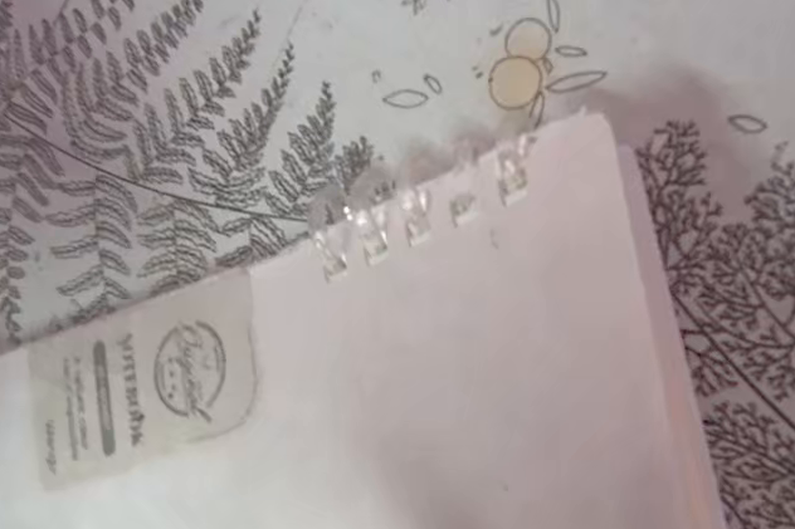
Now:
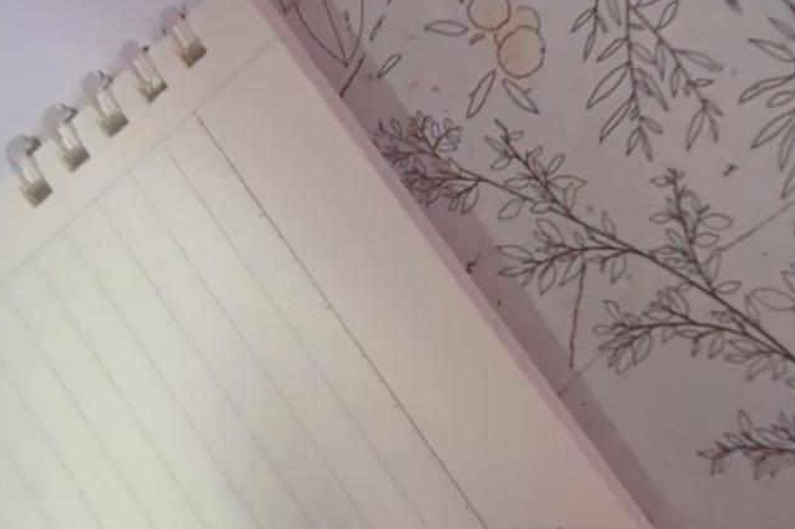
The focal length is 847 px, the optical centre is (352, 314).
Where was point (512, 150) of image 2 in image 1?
out of view
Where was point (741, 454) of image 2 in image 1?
out of view
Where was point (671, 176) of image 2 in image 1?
out of view
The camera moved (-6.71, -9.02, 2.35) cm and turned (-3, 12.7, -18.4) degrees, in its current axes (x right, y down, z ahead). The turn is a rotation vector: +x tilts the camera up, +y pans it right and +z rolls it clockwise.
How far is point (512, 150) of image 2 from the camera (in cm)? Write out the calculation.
Match in image 1: out of view, so can't triangulate
Estimated depth ~ 16.0 cm
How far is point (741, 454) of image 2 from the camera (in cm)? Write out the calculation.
Match in image 1: out of view, so can't triangulate
Estimated depth ~ 14.5 cm
